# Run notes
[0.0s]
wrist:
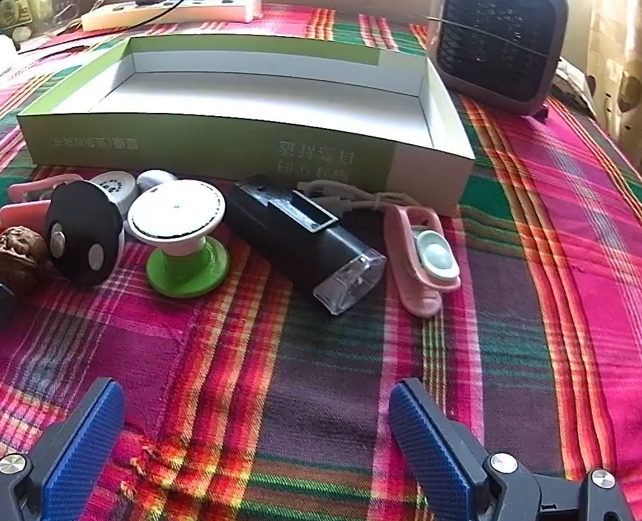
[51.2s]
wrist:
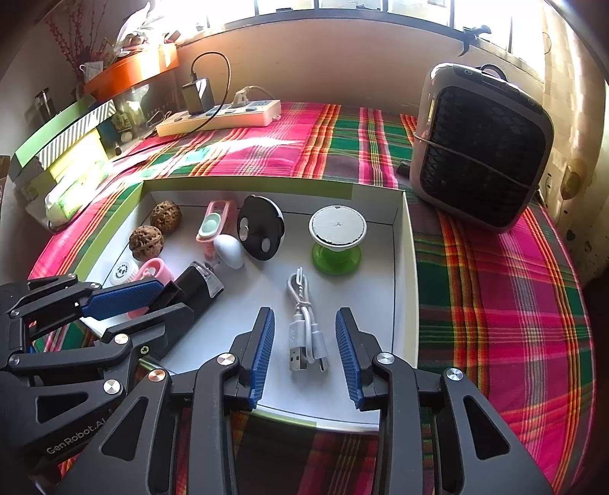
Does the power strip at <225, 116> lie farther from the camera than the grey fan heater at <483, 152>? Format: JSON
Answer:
{"value": true}
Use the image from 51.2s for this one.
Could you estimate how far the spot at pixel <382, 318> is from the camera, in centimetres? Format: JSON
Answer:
{"value_cm": 13.1}
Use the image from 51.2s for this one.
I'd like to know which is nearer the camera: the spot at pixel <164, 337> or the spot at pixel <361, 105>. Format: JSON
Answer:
{"value": "spot at pixel <164, 337>"}
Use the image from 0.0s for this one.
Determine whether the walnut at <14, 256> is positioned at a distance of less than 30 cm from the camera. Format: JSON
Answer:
{"value": true}
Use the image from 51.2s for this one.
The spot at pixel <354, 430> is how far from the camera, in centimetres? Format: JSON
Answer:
{"value_cm": 7.0}
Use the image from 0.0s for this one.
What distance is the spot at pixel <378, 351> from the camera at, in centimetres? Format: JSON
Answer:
{"value_cm": 13.3}
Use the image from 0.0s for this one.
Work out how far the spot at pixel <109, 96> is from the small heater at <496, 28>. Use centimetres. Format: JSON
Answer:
{"value_cm": 31.1}
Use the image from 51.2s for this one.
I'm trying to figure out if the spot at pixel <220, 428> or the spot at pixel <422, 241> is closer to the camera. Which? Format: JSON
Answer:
{"value": "spot at pixel <220, 428>"}
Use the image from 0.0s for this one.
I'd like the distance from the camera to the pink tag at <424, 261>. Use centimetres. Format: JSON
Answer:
{"value_cm": 13.6}
